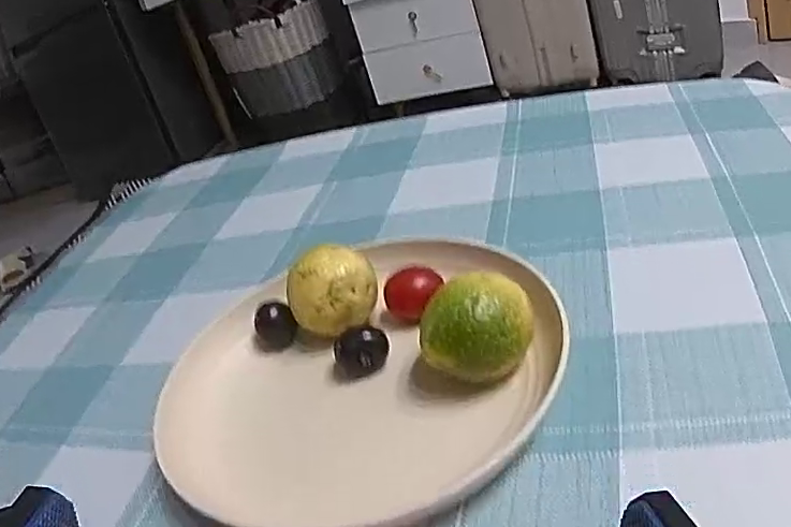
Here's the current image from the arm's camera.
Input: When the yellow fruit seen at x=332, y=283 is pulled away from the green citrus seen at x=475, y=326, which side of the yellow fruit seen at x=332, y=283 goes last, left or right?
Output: Right.
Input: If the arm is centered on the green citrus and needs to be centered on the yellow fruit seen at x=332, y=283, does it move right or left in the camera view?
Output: Left.
